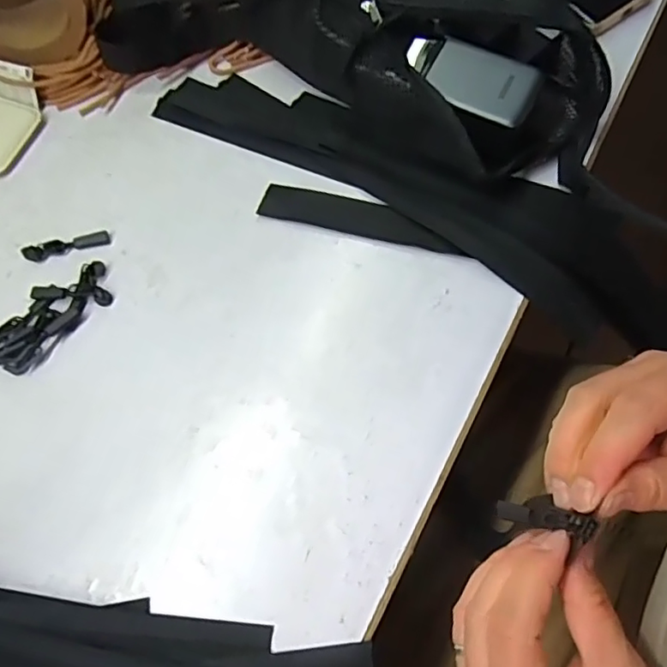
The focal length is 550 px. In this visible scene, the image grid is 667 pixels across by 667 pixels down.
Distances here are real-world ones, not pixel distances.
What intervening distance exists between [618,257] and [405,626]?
1.052ft

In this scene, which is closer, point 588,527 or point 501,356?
point 588,527

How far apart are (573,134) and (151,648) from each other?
427 millimetres

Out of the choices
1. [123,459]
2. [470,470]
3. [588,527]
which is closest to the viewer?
[588,527]

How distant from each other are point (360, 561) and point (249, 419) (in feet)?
0.365

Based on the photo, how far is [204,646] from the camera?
299 millimetres

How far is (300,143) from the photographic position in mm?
431

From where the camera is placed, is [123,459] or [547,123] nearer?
[123,459]

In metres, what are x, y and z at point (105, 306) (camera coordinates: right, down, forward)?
(-0.155, -0.017, 0.397)

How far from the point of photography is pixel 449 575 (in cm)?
42.3

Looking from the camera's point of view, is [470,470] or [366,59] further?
[470,470]

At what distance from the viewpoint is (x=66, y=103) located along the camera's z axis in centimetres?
47.6

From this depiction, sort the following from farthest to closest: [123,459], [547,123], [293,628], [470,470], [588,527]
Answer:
[470,470] → [547,123] → [123,459] → [293,628] → [588,527]

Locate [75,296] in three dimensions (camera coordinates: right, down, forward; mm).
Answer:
(-173, -24, 396)

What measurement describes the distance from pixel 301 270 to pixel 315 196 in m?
0.061

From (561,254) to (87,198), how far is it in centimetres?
35.1

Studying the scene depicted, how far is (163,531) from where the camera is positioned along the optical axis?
0.332 metres

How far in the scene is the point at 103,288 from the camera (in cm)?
40.2

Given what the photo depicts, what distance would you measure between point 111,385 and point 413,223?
9.08 inches

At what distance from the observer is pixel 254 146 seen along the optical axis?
1.439 ft

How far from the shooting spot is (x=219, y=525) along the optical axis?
329mm

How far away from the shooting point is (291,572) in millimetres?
313

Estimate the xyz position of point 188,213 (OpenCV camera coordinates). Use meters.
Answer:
(-0.105, -0.087, 0.425)
